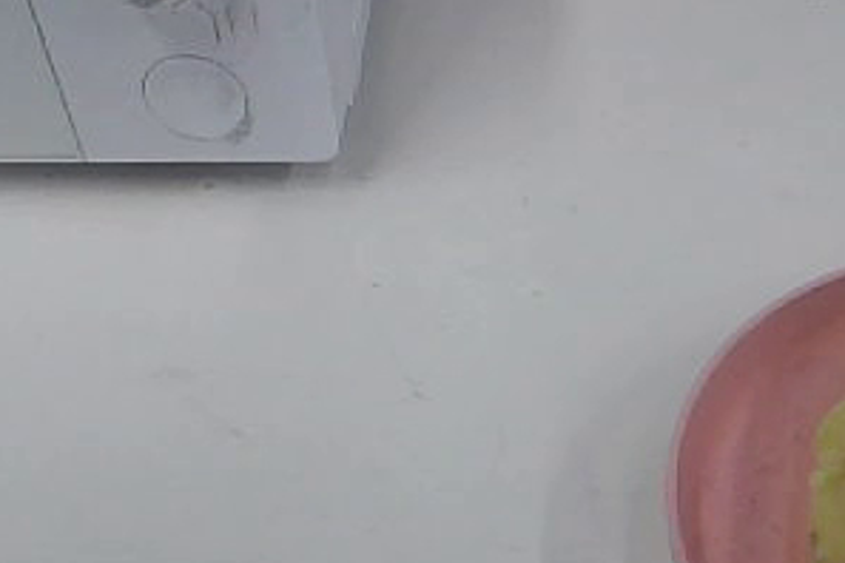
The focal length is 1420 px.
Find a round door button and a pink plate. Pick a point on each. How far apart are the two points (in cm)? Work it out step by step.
Round door button: pixel (194, 95), depth ~ 49.4 cm
Pink plate: pixel (755, 408), depth ~ 44.9 cm
Gap in the image plane ~ 21.7 cm
Depth gap = 49.4 - 44.9 = 4.5 cm
Total distance = sqrt(gap in the image plane**2 + depth gap**2) = sqrt(21.7**2 + 4.5**2) = 22.2 cm
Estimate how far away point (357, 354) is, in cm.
48.3
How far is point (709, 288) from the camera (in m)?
0.500
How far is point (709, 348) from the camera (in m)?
0.482
